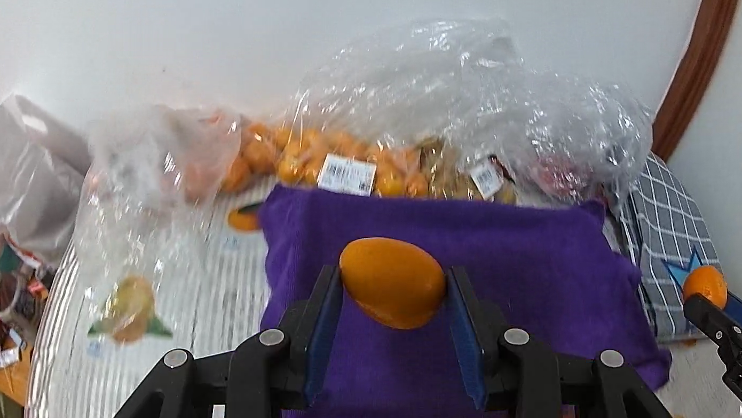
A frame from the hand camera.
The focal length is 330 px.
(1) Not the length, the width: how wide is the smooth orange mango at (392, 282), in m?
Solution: 0.040 m
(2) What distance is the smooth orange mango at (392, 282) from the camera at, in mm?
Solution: 108 mm
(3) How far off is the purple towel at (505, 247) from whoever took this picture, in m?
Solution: 0.329 m
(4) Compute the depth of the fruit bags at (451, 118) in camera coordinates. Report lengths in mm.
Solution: 385 mm
